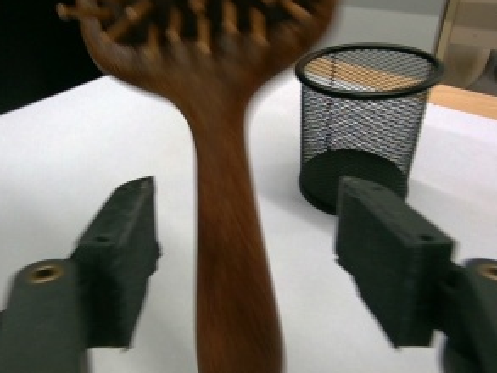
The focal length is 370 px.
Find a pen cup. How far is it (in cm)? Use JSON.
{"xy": [365, 122], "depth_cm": 22.2}
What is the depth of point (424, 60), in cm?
23.8
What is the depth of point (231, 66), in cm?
10.7
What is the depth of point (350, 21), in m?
1.464
